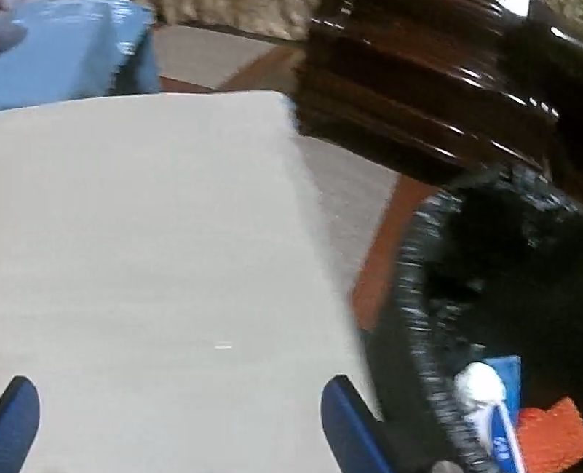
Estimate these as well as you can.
Query: What distance separates the spot at pixel [434, 438] from the camera, in inches? No need to be exact.
Result: 9 inches.
Query: What distance separates the spot at pixel [303, 237] from the camera, in inches? No need to be exact.
Result: 14 inches.
Query: What distance separates the spot at pixel [557, 254] from the camera, in inches? No need to be exact.
Result: 16 inches.
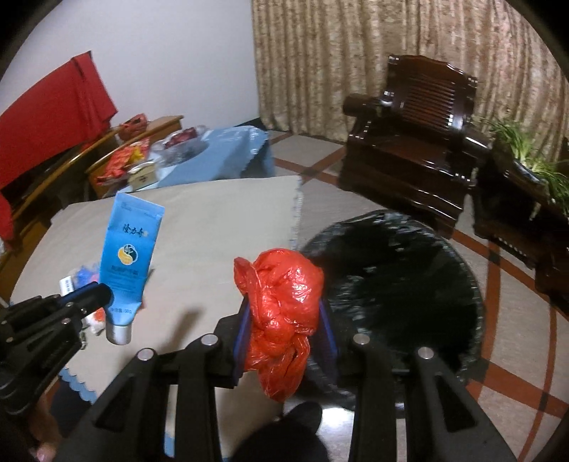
Query: What distance separates the spot at pixel [373, 271] from the camera, in inches? No need to be exact.
Result: 17 inches.
Query: What distance separates the spot at pixel [126, 100] from the camera, in inches? No need to be exact.
Result: 46 inches.
Query: What distance separates the spot at pixel [115, 160] from the camera, in inches? No need to be exact.
Result: 28 inches.
